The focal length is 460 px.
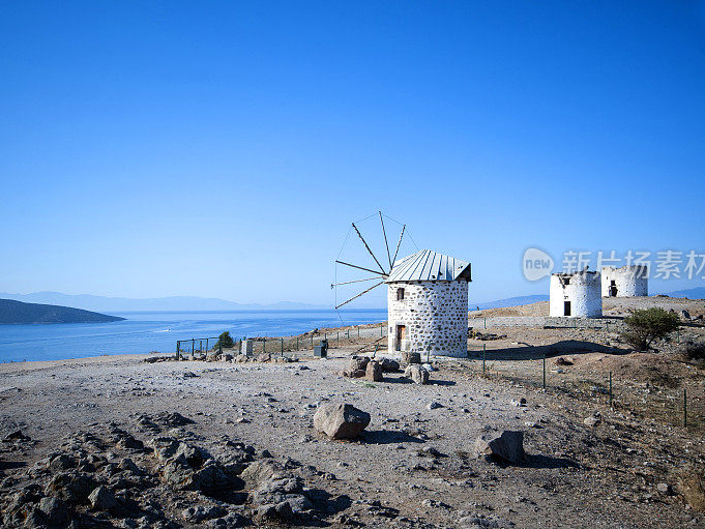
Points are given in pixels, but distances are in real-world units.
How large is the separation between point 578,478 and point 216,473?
7.18 meters

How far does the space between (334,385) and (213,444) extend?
25.0 feet

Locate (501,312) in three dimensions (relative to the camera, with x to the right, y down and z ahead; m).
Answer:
(18.69, 6.06, 57.98)

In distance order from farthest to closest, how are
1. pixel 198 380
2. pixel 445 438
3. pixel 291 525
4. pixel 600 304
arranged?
pixel 600 304 → pixel 198 380 → pixel 445 438 → pixel 291 525

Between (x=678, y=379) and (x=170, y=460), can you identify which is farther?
(x=678, y=379)

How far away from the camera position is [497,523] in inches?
273

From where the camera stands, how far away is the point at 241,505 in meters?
7.10

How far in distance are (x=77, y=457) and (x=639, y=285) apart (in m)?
68.9

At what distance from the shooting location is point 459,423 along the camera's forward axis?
12.3 metres

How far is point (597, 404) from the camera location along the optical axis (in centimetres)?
1604

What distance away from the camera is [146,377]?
62.2 feet

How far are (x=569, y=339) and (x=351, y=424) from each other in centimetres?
2685

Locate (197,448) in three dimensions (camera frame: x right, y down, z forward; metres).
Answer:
(-2.89, 3.44, 8.39)

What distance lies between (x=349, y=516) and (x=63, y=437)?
6764 millimetres

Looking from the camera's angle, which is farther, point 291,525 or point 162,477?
point 162,477

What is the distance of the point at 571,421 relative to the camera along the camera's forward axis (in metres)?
13.4

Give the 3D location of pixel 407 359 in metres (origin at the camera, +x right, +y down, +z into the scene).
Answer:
(2.68, 4.71, 22.53)

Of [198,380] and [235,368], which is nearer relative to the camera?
[198,380]

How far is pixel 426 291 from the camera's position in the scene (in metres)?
25.6

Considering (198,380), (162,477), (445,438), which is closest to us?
(162,477)

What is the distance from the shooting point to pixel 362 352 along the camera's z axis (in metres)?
28.7

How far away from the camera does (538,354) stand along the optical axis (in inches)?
1069

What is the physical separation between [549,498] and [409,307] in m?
17.9
